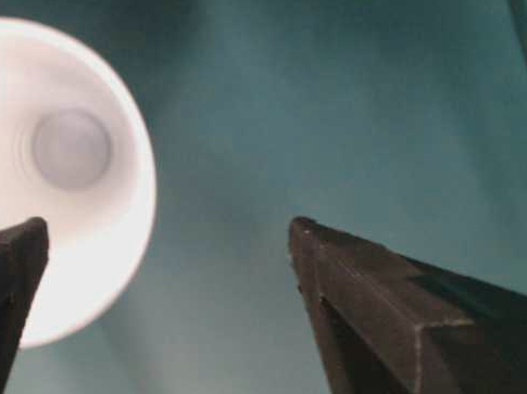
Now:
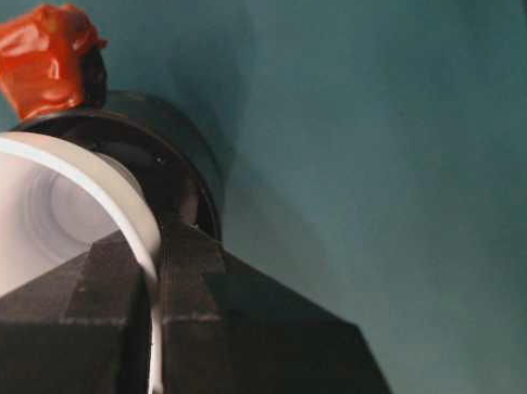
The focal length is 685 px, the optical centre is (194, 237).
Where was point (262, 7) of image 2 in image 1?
out of view
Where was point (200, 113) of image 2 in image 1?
out of view
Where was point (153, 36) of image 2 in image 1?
out of view
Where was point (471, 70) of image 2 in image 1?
out of view
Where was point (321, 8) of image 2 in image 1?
out of view
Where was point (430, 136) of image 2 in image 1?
out of view
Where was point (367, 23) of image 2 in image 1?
out of view
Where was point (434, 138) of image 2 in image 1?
out of view
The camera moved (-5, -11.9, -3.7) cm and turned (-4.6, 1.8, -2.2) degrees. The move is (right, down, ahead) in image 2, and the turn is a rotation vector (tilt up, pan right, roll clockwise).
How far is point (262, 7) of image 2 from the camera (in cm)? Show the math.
Same point in image 1: out of view, so can't triangulate
Depth: about 22.0 cm
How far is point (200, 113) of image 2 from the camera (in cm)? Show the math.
Same point in image 1: out of view, so can't triangulate
Depth: about 23.1 cm
